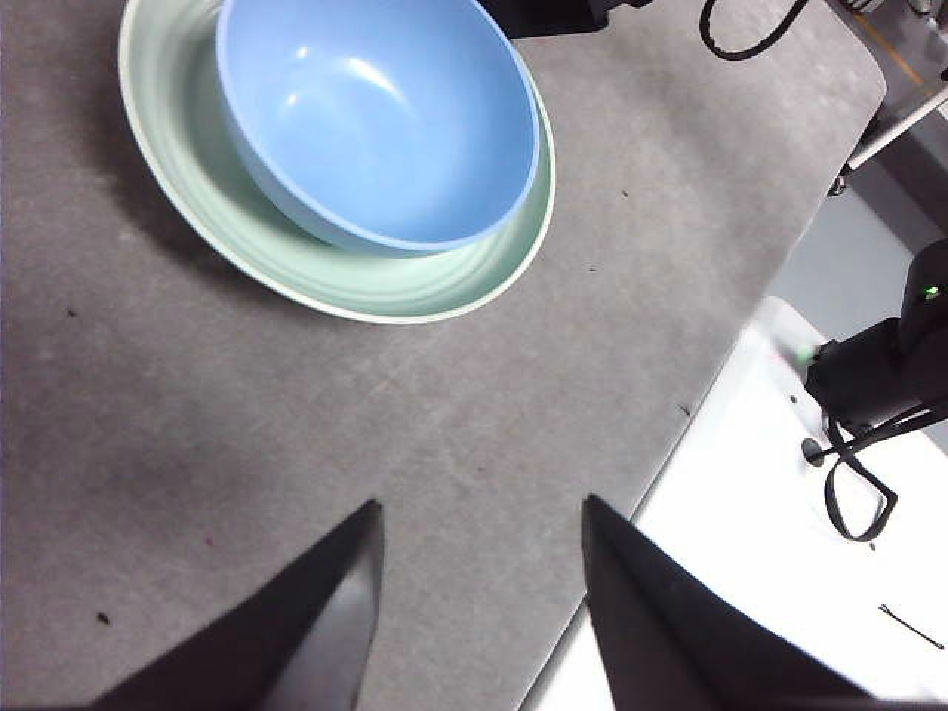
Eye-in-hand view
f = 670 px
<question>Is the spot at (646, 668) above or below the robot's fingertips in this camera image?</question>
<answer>below</answer>
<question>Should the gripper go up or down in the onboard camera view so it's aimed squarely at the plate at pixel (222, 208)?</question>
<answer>up</answer>
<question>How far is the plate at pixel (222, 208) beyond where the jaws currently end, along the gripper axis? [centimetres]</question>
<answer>21.5 cm</answer>
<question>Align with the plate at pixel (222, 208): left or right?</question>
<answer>left</answer>
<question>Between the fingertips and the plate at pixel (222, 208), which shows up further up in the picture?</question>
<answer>the plate at pixel (222, 208)</answer>
